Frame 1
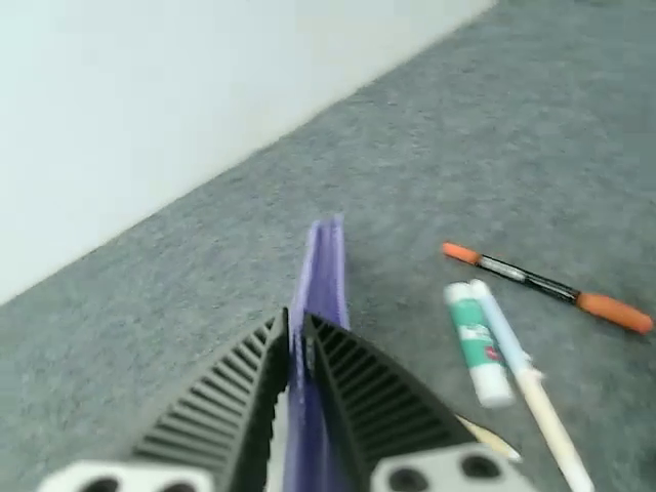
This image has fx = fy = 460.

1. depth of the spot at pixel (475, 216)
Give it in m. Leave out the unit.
0.372
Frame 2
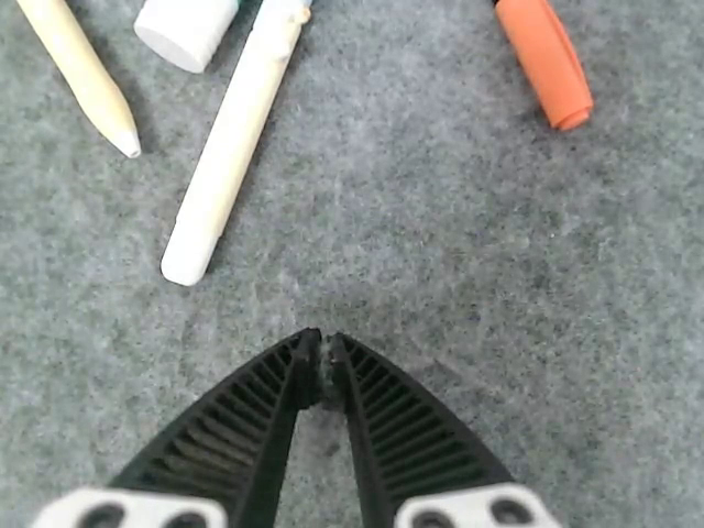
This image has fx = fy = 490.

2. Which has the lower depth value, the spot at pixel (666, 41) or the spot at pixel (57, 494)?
spot at pixel (57, 494)
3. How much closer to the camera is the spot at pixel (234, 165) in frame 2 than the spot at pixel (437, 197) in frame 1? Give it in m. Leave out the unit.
0.256
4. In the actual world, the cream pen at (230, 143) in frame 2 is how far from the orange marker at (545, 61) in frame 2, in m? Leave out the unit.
0.090
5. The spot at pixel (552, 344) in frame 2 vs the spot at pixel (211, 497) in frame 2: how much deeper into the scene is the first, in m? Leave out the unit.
0.063
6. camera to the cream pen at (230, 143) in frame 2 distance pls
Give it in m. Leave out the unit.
0.134
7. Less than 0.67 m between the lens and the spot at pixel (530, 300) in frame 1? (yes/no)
yes
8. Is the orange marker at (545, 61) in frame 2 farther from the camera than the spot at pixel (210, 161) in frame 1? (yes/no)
no
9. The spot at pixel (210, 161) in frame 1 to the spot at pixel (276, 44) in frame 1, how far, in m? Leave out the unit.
0.129
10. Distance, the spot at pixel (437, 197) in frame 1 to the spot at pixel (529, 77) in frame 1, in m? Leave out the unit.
0.180
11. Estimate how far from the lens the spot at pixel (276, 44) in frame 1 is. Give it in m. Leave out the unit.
0.439
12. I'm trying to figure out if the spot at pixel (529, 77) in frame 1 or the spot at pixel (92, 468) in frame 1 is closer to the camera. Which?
spot at pixel (92, 468) in frame 1
